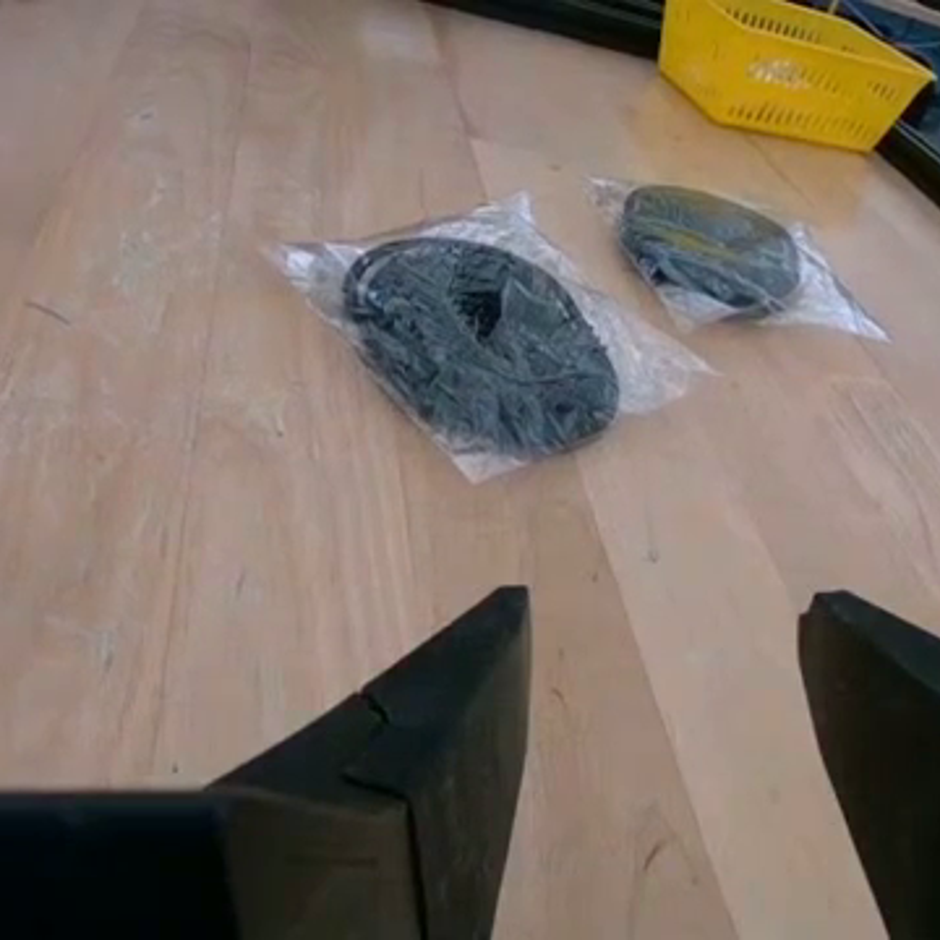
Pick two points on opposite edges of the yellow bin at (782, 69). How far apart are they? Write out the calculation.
Actual span ≈ 16.4 cm
Edges: (661, 45), (915, 94)
Span in the image = √((915 - 661)² + (94 - 45)²) = 259 px
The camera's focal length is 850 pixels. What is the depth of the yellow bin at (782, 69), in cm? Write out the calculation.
Distance = focal length × actual span / span in the image = 850 × 16.4 / 259 = 53.8 cm
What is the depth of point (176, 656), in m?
0.155
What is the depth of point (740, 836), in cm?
16.2
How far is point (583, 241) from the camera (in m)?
0.339
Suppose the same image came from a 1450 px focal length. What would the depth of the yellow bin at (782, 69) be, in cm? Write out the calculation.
Distance = focal length × actual span / span in the image = 1450 × 16.4 / 259 = 91.8 cm
